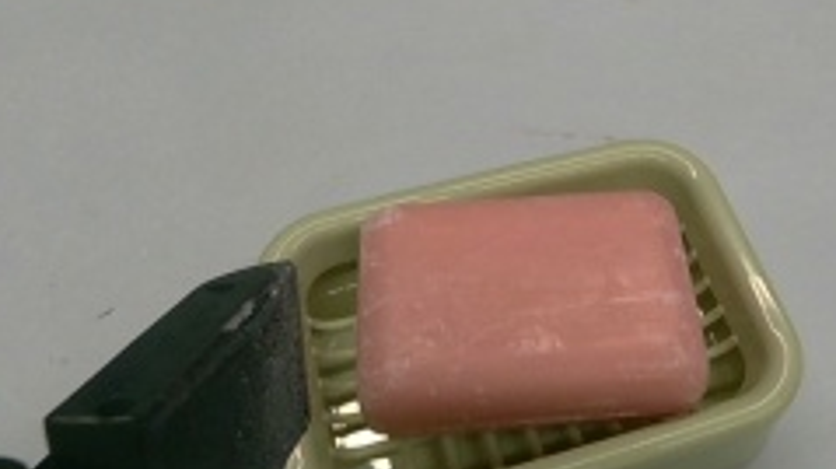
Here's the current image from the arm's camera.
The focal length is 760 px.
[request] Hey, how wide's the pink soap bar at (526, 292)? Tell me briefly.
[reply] For the pink soap bar at (526, 292), the width is 5.1 centimeters.
